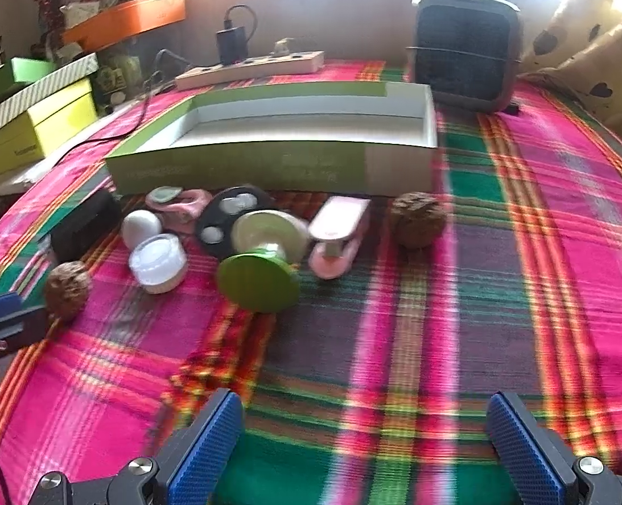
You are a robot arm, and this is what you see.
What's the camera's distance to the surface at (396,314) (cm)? 14 centimeters.
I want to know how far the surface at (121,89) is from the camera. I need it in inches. 24 inches.
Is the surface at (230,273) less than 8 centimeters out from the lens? No.
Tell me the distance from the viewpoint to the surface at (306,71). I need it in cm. 50 centimeters.
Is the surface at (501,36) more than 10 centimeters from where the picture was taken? Yes.
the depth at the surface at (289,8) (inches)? 23 inches.
